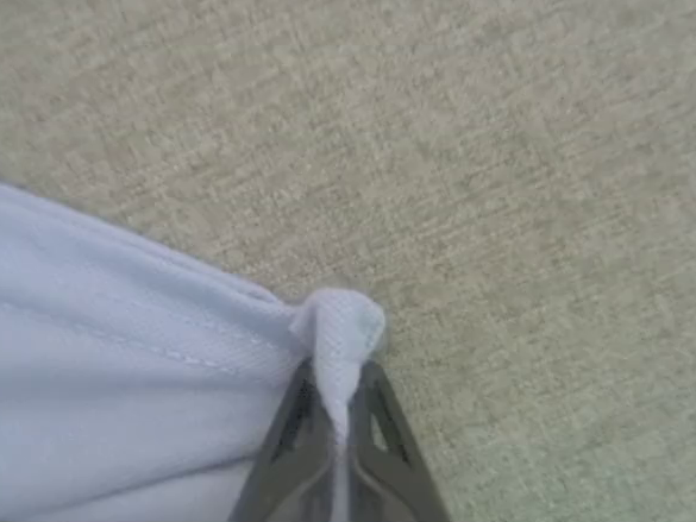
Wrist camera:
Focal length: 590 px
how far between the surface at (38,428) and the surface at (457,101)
3.8 inches
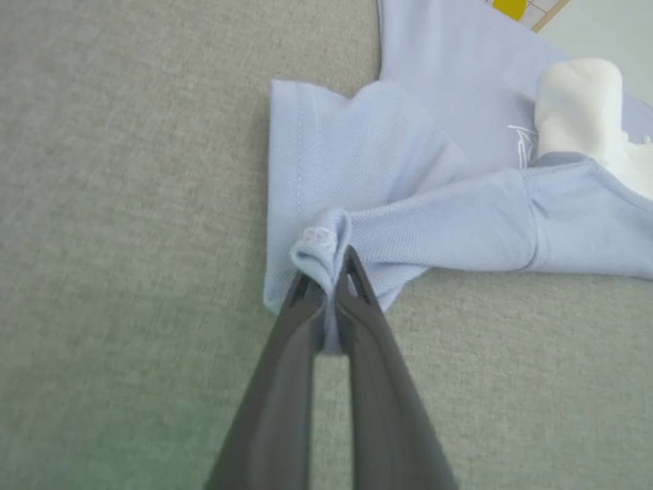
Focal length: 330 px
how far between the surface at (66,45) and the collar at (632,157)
11.9 inches
